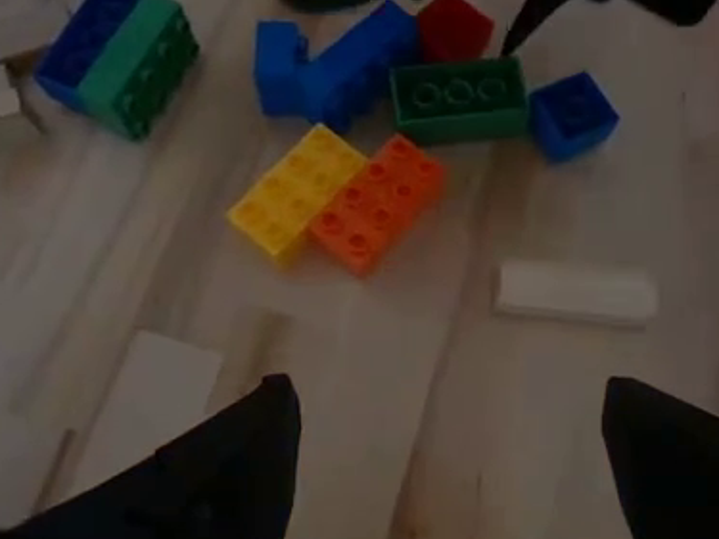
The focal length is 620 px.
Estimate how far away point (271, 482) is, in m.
0.09
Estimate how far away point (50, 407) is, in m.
0.27
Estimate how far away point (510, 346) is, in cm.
28.6
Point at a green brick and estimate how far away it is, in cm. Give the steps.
Position in the image: (463, 100)
Edges: (395, 107), (525, 96)
Apparent span = sqrt((525 - 395)^2 + (107 - 96)^2) = 130 px
Physical span ≈ 6.3 cm
Distance = focal length * physical span / apparent span = 620 * 6.3 / 130 = 30.0 cm
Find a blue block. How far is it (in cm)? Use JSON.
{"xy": [104, 10], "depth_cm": 30.4}
